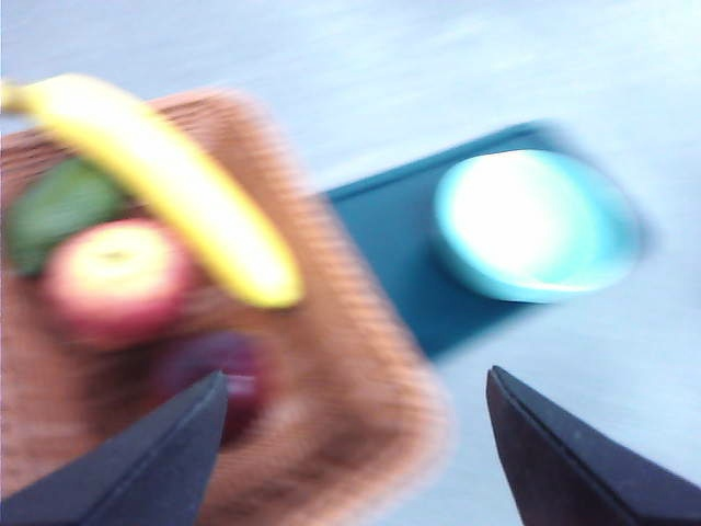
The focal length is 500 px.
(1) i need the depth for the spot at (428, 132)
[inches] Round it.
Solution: 19
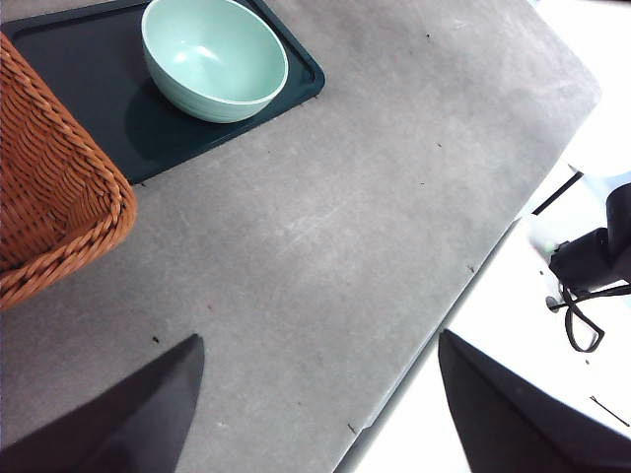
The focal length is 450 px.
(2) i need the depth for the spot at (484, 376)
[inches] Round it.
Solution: 4
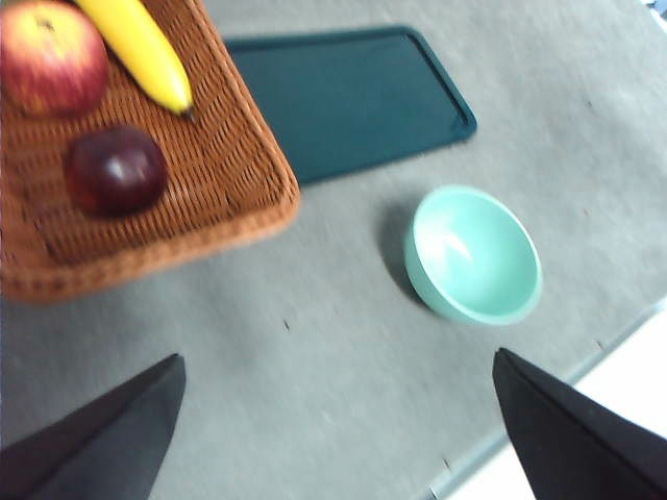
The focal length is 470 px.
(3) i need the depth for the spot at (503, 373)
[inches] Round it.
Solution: 5
